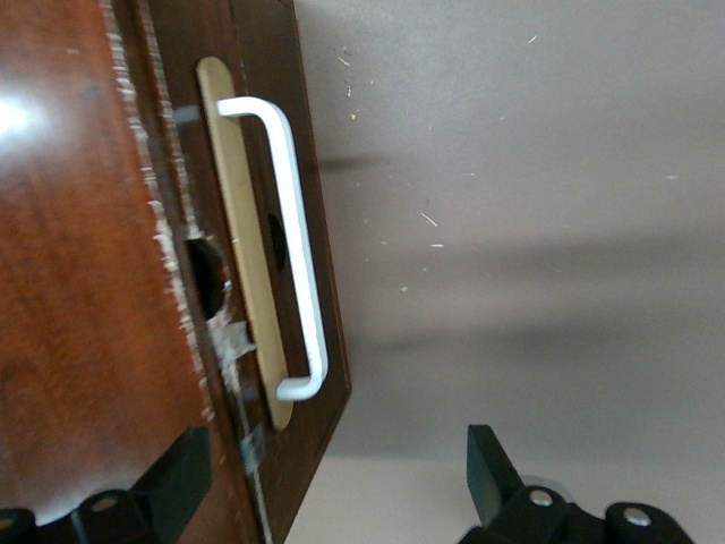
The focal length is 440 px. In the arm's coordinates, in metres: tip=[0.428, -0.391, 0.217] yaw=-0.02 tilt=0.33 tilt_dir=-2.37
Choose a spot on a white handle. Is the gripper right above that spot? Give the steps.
White handle: at (292, 388)
Spot straight below the gripper: (416, 265)
Gap right in the picture ≈ -0.045 m
Gap up in the picture ≈ -0.021 m
Picture right, in the arm's axes = (cos(yaw), sin(yaw)) = (cos(-0.02), sin(-0.02)) = (1.000, -0.020)
Picture up, in the arm's axes = (-sin(yaw), cos(yaw)) = (0.020, 1.000)
Move = gap right × picture right + gap up × picture up = -0.045 × (1.000, -0.020) + (-0.021) × (0.020, 1.000) = (-0.045, -0.020) m
Target = tip + move = (0.428, -0.391) + (-0.045, -0.020) = (0.383, -0.411) m
Distance to move = √((-0.045)² + (-0.020)²) = 0.049 m
Lined up (within 0.02 m)? 0.049 ≥ 0.02, so no
